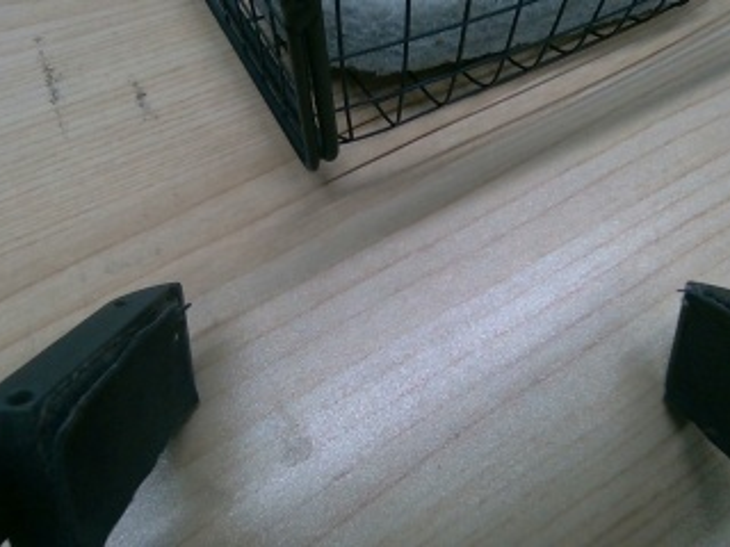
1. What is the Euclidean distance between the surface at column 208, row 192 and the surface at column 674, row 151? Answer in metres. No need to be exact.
0.12m
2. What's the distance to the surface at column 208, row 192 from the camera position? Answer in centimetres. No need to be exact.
12cm
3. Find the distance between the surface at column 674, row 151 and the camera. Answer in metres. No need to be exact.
0.12m
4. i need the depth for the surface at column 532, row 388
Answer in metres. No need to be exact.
0.10m
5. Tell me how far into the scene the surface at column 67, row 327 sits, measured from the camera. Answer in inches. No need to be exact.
4in
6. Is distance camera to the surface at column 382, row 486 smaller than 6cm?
No
